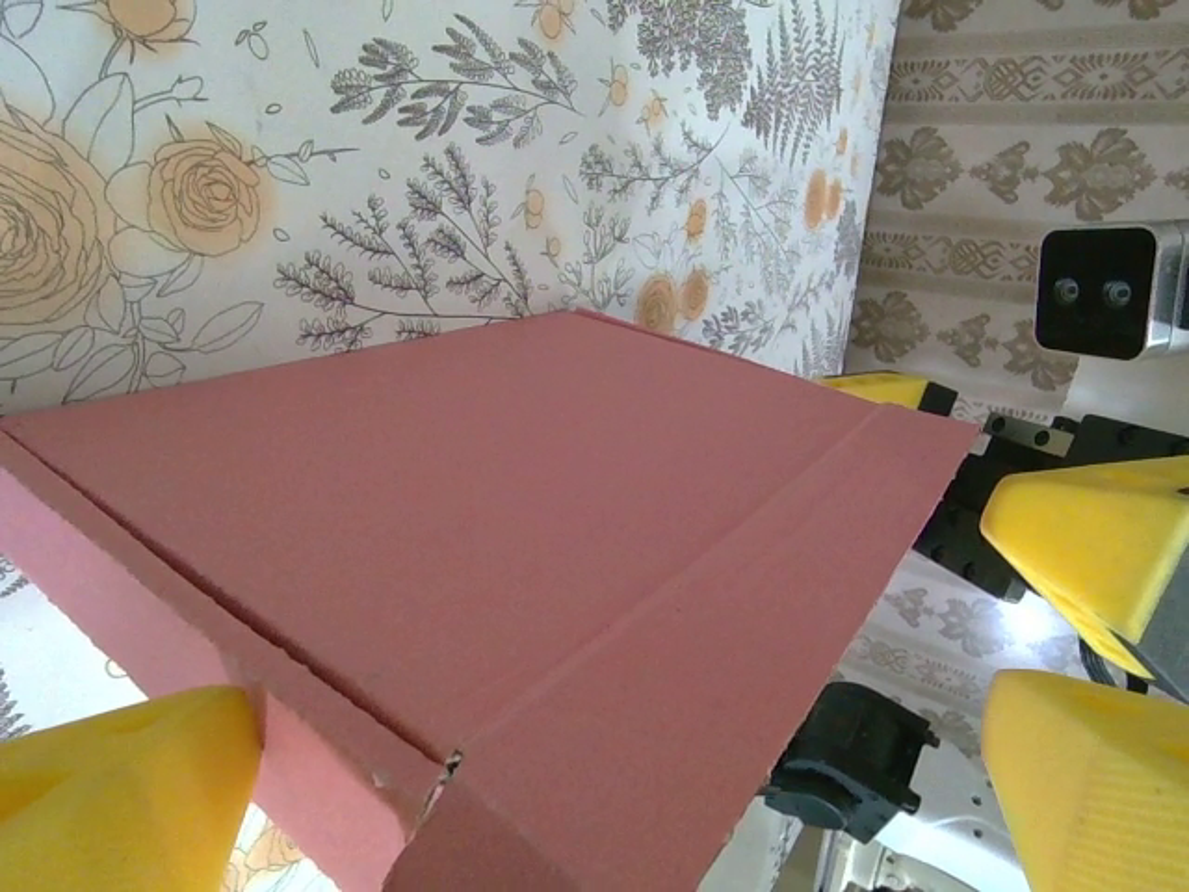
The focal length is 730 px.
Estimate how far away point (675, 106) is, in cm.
32.6
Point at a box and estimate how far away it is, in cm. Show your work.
Location: (558, 537)
Opposite edges: (51, 602), (875, 602)
Apparent size = 875 − 51 = 824 px
Actual size ≈ 15.6 cm
Distance = focal length × actual size / apparent size = 730 × 15.6 / 824 = 13.8 cm
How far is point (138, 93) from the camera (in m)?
0.152
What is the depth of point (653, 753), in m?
0.095
